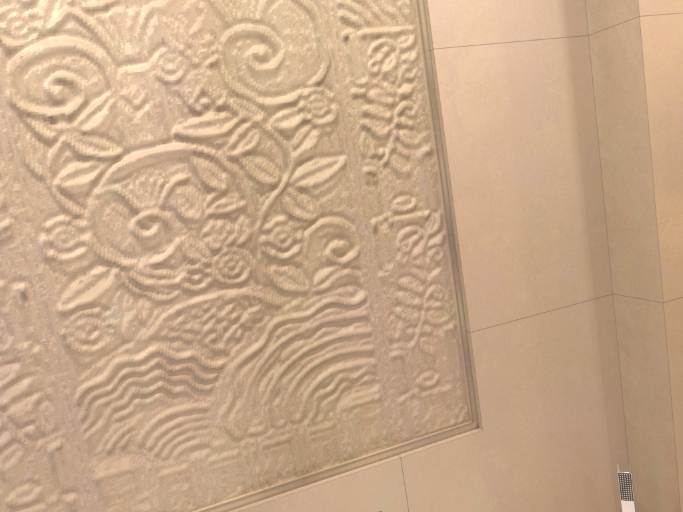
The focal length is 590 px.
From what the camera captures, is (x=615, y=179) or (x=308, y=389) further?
(x=615, y=179)

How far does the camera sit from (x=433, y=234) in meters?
1.34

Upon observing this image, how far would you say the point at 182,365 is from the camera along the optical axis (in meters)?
1.18

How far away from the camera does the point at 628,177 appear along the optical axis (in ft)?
4.55

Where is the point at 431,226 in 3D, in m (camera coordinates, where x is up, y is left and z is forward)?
(0.07, -0.21, 1.34)

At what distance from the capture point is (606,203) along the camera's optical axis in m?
1.47

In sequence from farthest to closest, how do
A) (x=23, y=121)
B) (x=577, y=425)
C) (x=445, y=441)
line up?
(x=577, y=425) → (x=445, y=441) → (x=23, y=121)

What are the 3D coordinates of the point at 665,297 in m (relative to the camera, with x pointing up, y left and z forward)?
(-0.09, -0.75, 1.36)

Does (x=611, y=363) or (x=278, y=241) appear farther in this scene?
(x=611, y=363)

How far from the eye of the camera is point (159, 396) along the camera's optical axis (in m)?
1.17

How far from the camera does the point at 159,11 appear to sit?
1112mm

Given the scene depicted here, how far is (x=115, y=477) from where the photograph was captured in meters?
1.15

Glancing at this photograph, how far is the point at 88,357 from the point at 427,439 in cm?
76

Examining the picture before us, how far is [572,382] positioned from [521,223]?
0.43 metres

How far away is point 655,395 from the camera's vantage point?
4.71 ft

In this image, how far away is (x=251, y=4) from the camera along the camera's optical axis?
1.17 m

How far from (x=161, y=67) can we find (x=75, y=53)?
0.49 feet

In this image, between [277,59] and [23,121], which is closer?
[23,121]

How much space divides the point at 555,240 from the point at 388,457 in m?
0.65

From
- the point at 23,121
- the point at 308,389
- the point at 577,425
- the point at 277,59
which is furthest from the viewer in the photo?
the point at 577,425

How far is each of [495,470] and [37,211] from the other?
1.15 m

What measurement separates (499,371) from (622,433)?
43cm

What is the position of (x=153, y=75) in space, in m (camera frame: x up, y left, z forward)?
(0.34, 0.36, 1.12)
